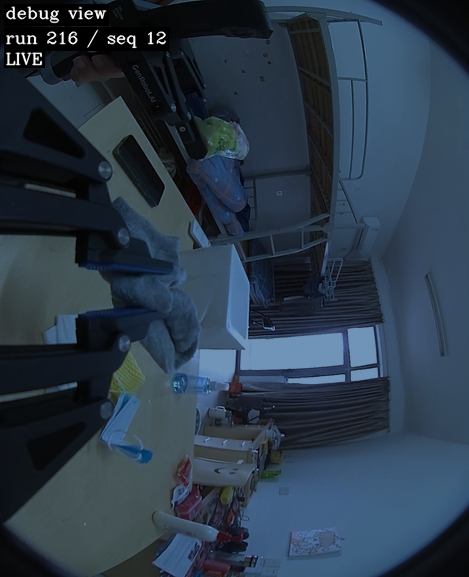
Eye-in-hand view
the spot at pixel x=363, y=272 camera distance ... 3.65 m.
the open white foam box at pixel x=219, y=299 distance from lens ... 0.38 m.
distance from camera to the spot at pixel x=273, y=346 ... 3.78 m.
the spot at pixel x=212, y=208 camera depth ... 1.76 m.
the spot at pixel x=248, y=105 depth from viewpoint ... 1.66 m.
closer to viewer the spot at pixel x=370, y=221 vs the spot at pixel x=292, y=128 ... The spot at pixel x=292, y=128.
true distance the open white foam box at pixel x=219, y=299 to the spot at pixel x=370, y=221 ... 3.52 m.
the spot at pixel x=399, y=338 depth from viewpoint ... 2.94 m.
